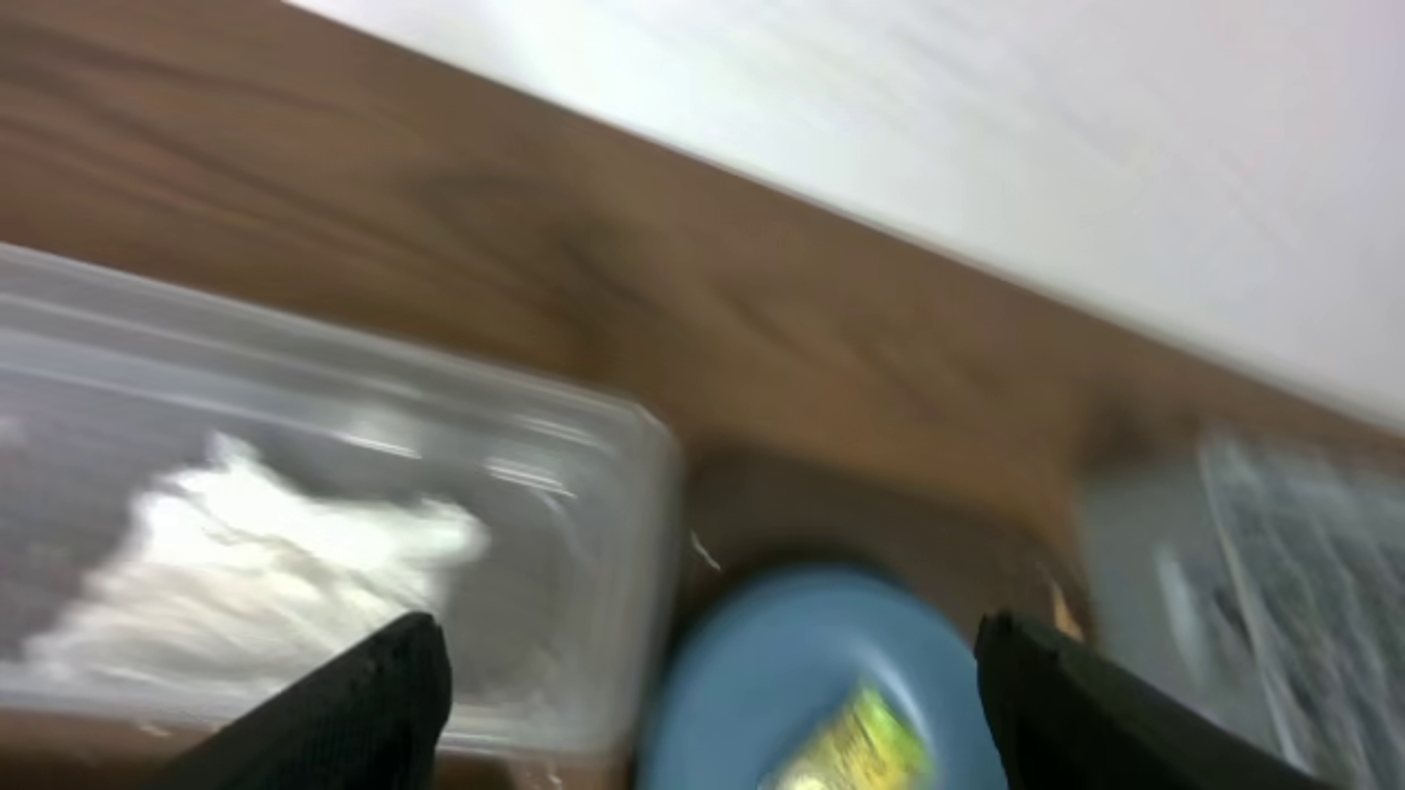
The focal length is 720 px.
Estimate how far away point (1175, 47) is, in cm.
41.2
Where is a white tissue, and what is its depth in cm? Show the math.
Pixel: (260, 571)
Edges: (249, 689), (264, 466)
Apparent size = √((264 - 249)² + (689 - 466)²) = 224 px
True size ≈ 9.3 cm
Distance = focal length × true size / apparent size = 720 × 9.3 / 224 = 29.9 cm
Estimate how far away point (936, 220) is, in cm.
55.8
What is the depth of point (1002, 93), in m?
0.45
